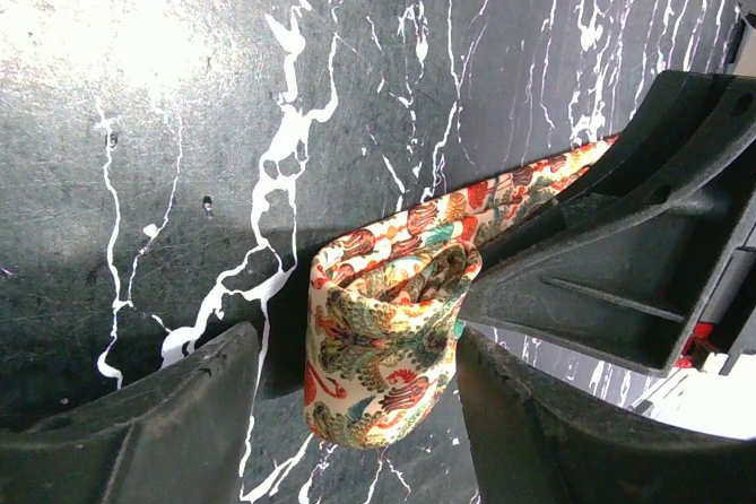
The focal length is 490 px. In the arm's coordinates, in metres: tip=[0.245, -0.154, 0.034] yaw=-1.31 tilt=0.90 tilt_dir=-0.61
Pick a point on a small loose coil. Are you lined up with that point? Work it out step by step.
Small loose coil: pixel (382, 350)
Where the gripper would land if lowered straight down: (354, 334)
Error right in the image: about -0.003 m
Error up in the image: about 0.001 m
Image right, in the arm's axes = (cos(yaw), sin(yaw)) = (cos(-1.31), sin(-1.31)) = (0.258, -0.966)
Image up, in the arm's axes = (-sin(yaw), cos(yaw)) = (0.966, 0.258)
Move = error right * image right + error up * image up = -0.003 * (0.258, -0.966) + 0.001 * (0.966, 0.258) = (0.000, 0.003) m
Goal = tip + move = (0.245, -0.154) + (0.000, 0.003) = (0.245, -0.151) m
Distance to move = sqrt(0.000^2 + 0.003^2) = 0.003 m
Lined up (within 0.02 m)? 0.003 < 0.02, so yes
